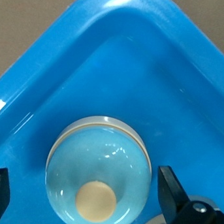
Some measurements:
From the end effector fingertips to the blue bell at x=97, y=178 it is 0.042 m.
